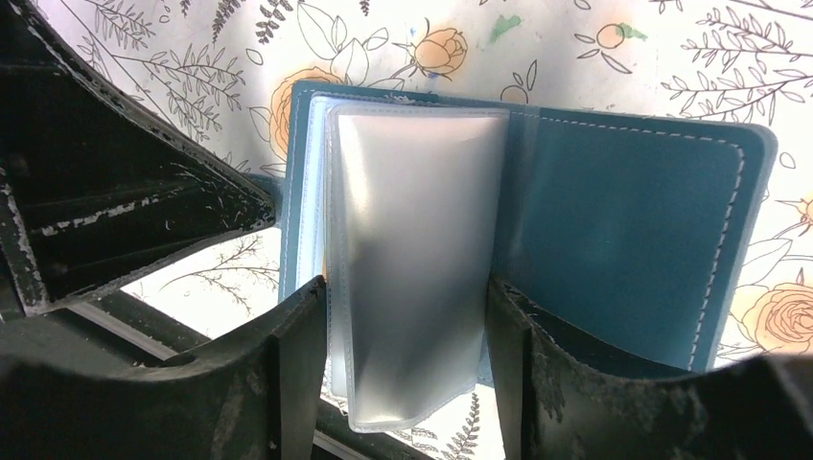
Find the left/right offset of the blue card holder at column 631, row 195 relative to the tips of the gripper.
right by 5.4 cm

